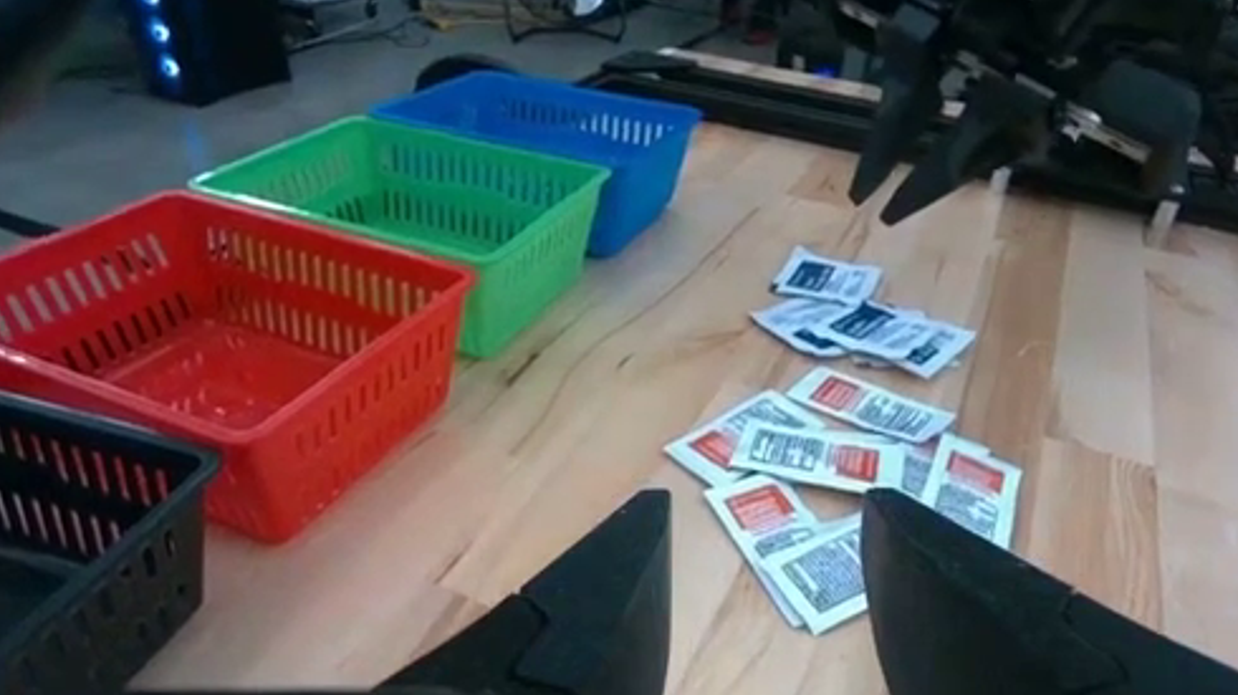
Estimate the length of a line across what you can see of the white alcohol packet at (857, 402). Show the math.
True size ≈ 6.1 cm
Edges: (800, 382), (938, 431)
Size in the image = √((938 − 800)² + (431 − 382)²) = 146 px
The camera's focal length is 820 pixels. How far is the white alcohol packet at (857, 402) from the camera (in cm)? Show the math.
Distance = focal length × true size / size in the image = 820 × 6.1 / 146 = 34.3 cm
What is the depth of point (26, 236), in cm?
217.9
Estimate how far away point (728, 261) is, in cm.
44.7
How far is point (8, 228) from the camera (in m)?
2.20
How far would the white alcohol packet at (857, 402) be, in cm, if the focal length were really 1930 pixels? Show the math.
Distance = focal length × true size / size in the image = 1930 × 6.1 / 146 = 80.6 cm
